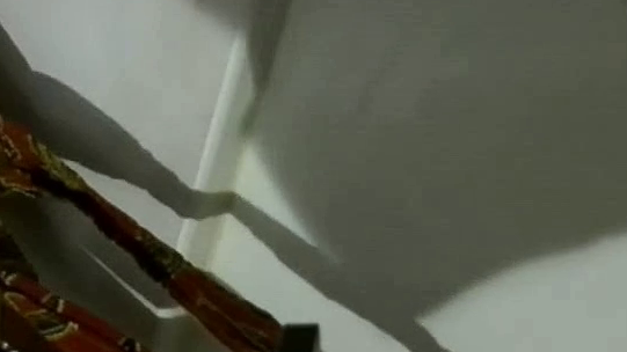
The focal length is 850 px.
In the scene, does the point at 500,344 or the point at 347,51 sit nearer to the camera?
the point at 500,344

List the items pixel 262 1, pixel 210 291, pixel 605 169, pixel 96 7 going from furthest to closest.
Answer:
1. pixel 96 7
2. pixel 262 1
3. pixel 210 291
4. pixel 605 169

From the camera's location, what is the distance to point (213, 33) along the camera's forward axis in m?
0.291

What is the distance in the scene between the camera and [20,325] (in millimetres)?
290

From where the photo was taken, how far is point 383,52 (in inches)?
10.48

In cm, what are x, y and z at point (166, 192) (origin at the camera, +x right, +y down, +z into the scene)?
(-5.1, 0.6, 30.2)

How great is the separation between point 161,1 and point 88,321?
112 millimetres

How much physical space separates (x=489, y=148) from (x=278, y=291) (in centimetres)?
9.2

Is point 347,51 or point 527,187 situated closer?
point 527,187

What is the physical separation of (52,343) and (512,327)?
0.146 metres

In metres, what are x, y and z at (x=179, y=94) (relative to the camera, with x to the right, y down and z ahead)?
(-0.045, -0.027, 0.299)

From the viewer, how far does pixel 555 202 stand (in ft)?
0.762

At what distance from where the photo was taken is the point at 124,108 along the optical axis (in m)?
0.314

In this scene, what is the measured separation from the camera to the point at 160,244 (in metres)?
0.268

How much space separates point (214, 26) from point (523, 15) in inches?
4.13

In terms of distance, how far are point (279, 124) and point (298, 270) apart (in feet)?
0.163

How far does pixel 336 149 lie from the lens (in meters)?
0.277

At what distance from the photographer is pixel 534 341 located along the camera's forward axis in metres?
0.236

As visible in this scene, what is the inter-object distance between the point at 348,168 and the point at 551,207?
7.0 centimetres

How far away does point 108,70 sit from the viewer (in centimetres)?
31.9

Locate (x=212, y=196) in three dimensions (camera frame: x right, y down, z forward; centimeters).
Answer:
(-3.4, 0.7, 29.8)

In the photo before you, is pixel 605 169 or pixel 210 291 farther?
pixel 210 291

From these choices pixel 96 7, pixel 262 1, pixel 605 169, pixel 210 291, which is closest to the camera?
pixel 605 169
